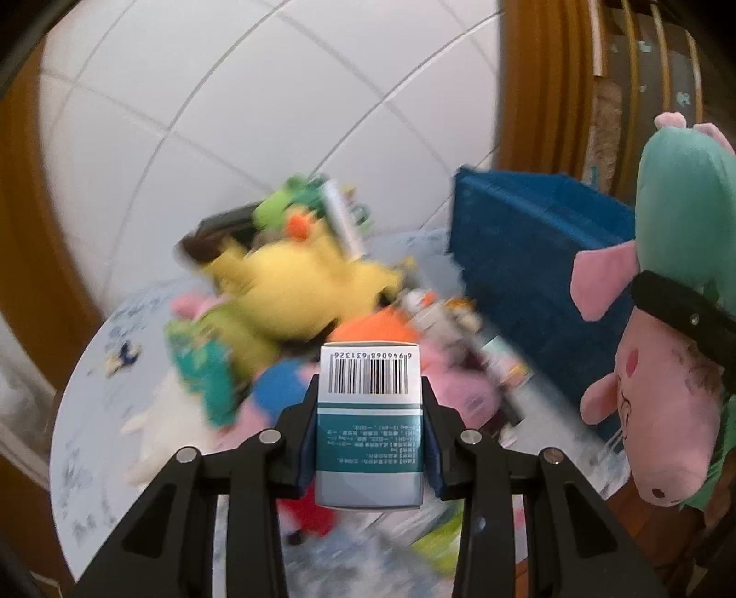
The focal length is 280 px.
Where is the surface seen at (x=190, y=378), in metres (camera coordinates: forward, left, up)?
(0.316, 0.236, -0.090)

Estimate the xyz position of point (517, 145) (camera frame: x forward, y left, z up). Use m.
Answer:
(0.734, -0.505, 0.559)

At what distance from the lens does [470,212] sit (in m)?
0.464

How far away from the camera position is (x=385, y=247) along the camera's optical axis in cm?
81.8

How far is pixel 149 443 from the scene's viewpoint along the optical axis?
25.6 cm

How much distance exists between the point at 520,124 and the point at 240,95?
2.774 ft

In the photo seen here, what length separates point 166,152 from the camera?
1.646ft

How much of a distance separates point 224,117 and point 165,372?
0.615 m

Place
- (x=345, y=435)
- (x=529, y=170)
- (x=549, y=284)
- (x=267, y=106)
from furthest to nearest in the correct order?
(x=529, y=170) > (x=267, y=106) > (x=549, y=284) > (x=345, y=435)

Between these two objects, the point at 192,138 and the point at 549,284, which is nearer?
the point at 549,284

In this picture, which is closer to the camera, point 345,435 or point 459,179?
point 345,435

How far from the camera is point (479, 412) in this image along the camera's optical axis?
0.794 ft

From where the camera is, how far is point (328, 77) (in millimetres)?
545

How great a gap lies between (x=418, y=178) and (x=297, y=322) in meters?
0.708

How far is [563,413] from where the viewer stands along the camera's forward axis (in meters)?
0.383

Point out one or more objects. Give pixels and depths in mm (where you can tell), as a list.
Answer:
- yellow plush (294, 285): 311 mm
- blue plastic container (543, 258): 347 mm
- round light table (92, 405)

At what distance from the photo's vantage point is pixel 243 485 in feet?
0.175

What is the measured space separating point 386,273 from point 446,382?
0.562ft
